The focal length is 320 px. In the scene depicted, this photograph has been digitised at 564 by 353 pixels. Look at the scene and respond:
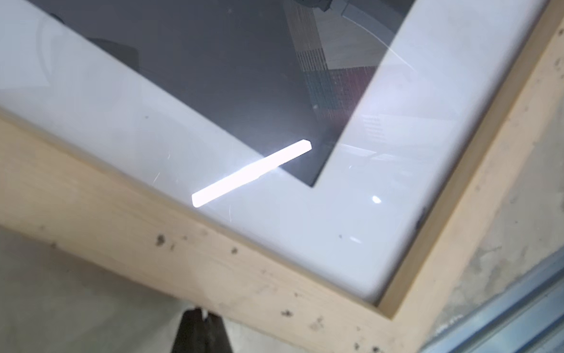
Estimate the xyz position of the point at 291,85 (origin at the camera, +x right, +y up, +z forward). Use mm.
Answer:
(2, 25, 95)

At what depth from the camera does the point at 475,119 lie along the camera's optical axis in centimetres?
13.7

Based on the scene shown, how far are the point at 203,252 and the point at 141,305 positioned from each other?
0.030 m

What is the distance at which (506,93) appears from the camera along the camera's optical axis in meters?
0.138

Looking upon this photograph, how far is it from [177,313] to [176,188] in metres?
0.043

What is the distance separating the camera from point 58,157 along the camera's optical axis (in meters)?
0.064

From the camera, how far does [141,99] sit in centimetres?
7.5

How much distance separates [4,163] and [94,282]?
4.4 centimetres

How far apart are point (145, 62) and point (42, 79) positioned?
2.4 cm

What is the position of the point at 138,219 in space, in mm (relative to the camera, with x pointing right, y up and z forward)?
(-37, -11, 78)

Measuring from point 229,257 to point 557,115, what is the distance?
0.164m

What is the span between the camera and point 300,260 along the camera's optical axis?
0.374 feet

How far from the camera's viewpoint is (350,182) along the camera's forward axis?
0.375 feet

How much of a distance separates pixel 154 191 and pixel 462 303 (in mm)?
159

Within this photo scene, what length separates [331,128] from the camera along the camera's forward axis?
4.16 inches

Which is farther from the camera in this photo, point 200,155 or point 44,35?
point 200,155

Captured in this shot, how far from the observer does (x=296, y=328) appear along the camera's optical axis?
0.111 m

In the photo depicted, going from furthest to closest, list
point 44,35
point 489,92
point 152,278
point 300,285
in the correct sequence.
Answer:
1. point 489,92
2. point 300,285
3. point 152,278
4. point 44,35

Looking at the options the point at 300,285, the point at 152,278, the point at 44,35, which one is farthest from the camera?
the point at 300,285

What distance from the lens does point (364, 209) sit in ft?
0.394

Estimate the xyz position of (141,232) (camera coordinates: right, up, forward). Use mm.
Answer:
(-37, -14, 80)

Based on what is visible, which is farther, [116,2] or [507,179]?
[507,179]
